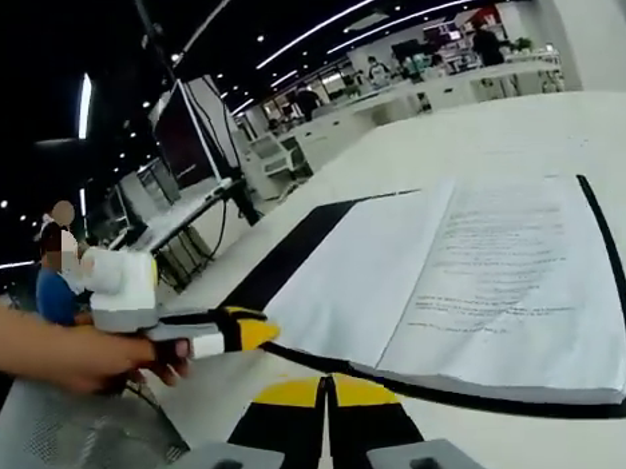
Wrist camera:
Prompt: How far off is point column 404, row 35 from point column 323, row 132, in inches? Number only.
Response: 169.9

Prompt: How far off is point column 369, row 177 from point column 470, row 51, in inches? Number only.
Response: 180.6

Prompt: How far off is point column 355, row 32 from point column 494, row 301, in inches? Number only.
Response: 256.7

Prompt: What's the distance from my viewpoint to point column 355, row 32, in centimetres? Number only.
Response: 491.2

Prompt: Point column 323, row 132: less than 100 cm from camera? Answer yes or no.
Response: No

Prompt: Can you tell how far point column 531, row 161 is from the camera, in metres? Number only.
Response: 0.338

